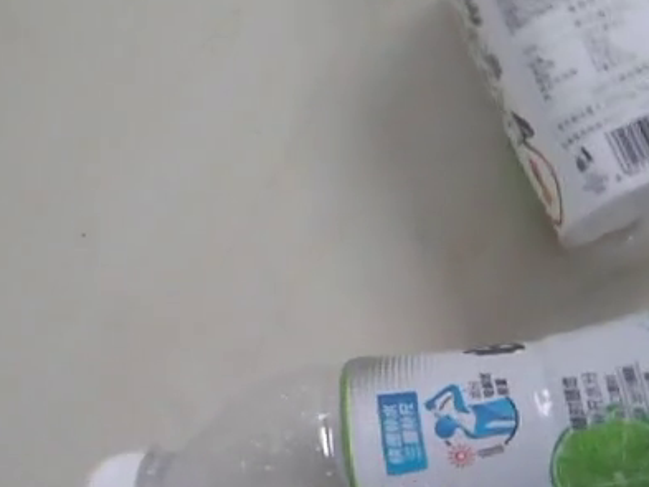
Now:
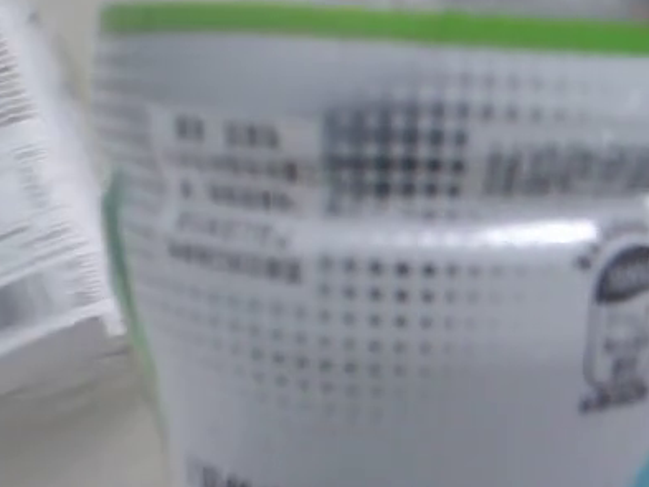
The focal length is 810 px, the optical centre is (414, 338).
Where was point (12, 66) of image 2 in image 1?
out of view
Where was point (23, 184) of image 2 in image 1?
out of view
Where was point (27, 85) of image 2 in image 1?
out of view
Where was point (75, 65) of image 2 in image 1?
out of view
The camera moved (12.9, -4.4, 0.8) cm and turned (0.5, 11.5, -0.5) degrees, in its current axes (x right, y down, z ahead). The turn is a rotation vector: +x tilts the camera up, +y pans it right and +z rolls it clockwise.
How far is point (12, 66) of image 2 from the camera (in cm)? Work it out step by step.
Same point in image 1: out of view, so can't triangulate
Depth: about 23.1 cm
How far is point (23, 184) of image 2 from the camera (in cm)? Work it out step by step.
Same point in image 1: out of view, so can't triangulate
Depth: about 22.6 cm
